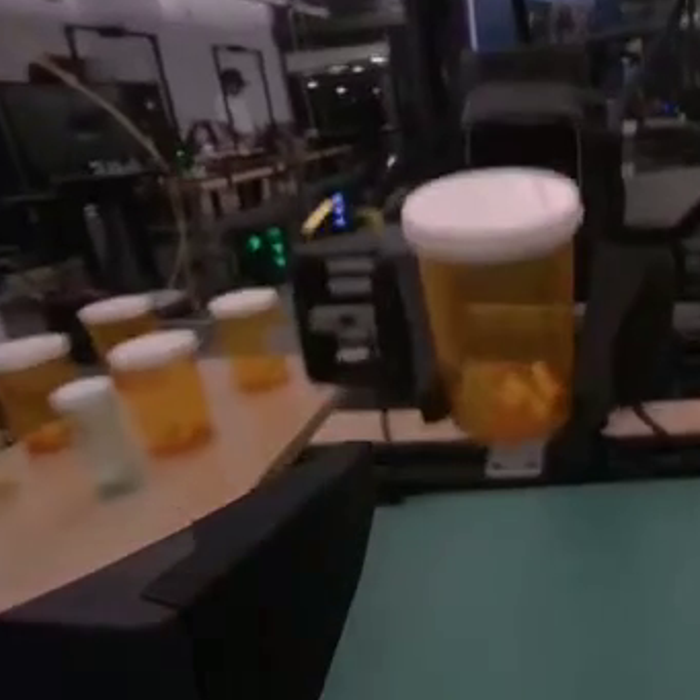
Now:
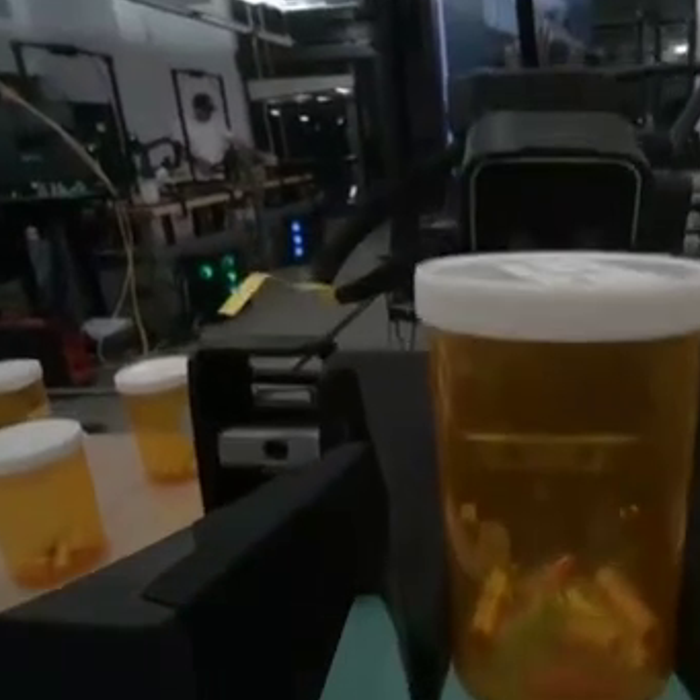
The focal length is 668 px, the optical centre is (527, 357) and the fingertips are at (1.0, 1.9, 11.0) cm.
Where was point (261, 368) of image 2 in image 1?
[334, 267]
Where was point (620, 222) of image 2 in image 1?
[569, 167]
